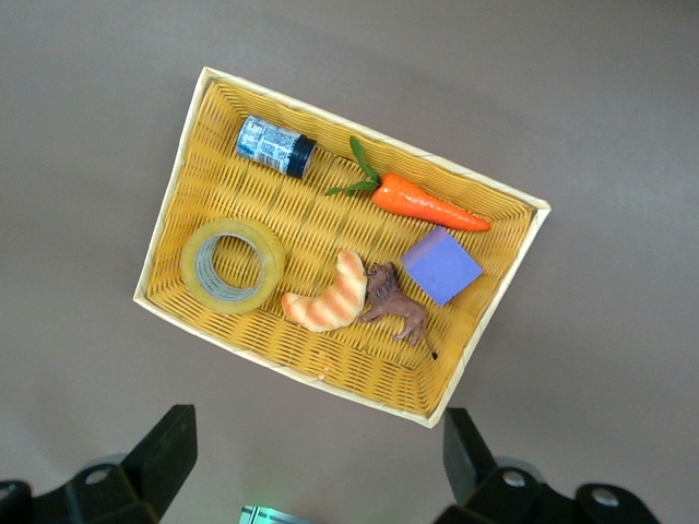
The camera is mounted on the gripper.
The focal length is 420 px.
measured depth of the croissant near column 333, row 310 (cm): 50.5
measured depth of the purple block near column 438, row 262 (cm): 46.5
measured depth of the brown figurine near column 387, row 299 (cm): 50.6
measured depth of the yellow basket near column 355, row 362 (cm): 52.7
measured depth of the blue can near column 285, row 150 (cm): 45.4
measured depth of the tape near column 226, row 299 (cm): 49.8
